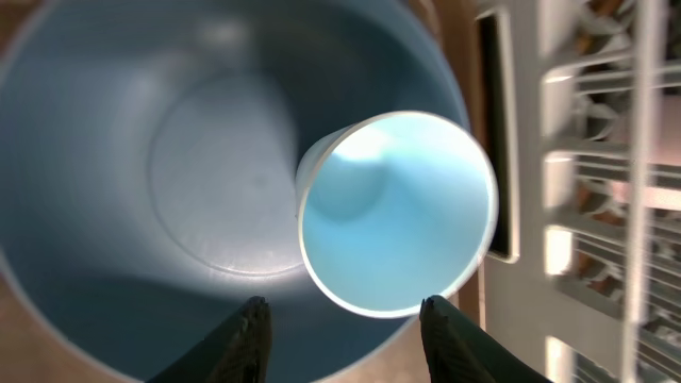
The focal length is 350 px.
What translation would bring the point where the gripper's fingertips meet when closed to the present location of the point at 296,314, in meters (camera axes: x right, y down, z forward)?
(-0.026, 0.037, 0.105)

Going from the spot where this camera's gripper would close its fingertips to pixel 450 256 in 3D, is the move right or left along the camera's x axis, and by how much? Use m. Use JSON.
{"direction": "right", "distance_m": 0.046}

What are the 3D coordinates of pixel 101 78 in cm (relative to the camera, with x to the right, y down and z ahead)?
(-10.3, -4.8, 14.5)

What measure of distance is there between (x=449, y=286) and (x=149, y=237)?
153 mm

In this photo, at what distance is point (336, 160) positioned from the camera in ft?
0.658

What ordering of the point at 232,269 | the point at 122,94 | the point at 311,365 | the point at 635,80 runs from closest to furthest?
the point at 635,80 → the point at 122,94 → the point at 311,365 → the point at 232,269

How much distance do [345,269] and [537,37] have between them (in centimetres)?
14.5

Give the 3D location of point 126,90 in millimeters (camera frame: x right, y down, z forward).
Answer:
(-101, -47, 159)

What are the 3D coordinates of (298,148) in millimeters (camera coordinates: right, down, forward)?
(-25, -25, 196)

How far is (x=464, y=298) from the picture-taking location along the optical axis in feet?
0.803

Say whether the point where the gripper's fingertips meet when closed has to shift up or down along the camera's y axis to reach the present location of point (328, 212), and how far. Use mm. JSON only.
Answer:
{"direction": "up", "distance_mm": 22}

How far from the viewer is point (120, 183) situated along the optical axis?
6.77 inches

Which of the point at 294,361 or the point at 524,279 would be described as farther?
the point at 524,279

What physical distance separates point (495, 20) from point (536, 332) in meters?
0.183

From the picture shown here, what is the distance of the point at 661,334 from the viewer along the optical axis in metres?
0.296

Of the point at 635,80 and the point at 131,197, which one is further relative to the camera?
the point at 131,197

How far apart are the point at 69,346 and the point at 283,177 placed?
0.393 feet

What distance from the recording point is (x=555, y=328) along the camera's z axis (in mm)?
195

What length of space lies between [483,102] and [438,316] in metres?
0.165

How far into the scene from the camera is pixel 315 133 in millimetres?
196

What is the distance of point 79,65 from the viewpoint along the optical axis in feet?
0.444

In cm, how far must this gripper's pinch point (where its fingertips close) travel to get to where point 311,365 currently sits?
10.2

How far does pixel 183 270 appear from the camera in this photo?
190 mm

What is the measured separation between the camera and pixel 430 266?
5.81 inches

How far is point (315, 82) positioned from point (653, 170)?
0.189m

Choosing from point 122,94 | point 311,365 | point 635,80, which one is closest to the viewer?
point 635,80

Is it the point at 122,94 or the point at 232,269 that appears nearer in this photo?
the point at 122,94
